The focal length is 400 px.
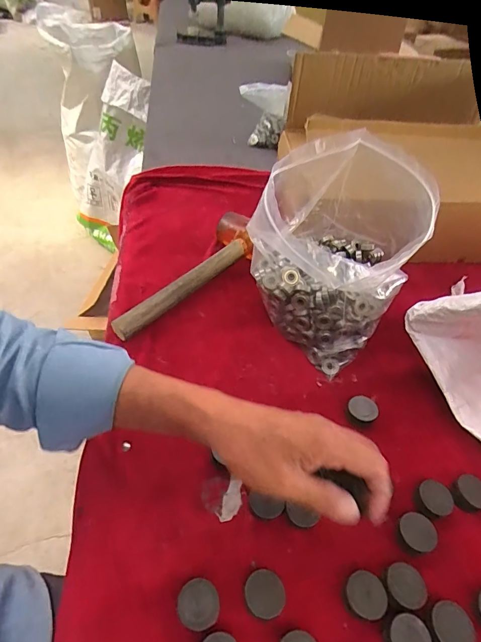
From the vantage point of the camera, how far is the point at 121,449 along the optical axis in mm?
404

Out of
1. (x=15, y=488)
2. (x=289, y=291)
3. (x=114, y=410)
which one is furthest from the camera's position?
(x=15, y=488)

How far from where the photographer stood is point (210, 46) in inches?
65.35

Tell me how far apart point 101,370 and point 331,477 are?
19.6 centimetres

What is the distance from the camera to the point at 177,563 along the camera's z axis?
33.3 centimetres

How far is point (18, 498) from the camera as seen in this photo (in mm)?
1031

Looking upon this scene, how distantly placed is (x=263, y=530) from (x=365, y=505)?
10.9 cm

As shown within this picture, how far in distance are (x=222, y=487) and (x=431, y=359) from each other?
273mm

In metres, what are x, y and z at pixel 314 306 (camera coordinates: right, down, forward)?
(0.086, -0.017, 0.460)

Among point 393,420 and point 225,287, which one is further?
point 225,287

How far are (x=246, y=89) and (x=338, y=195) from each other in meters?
0.575

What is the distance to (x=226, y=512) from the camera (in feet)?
1.210

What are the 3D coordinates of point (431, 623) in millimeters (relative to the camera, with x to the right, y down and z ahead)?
(151, 238, 311)

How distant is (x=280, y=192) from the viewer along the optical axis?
0.436 m

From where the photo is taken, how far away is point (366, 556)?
0.351 metres

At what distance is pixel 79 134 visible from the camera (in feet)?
5.457

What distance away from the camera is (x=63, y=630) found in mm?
300

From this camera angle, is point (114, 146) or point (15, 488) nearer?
point (15, 488)

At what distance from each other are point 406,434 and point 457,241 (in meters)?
0.335

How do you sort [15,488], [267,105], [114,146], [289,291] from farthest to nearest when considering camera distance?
[114,146] → [15,488] → [267,105] → [289,291]

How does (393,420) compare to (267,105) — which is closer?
(393,420)

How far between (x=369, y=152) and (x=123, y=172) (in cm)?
131.1

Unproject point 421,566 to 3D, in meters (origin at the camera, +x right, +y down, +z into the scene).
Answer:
(0.160, 0.216, 0.349)
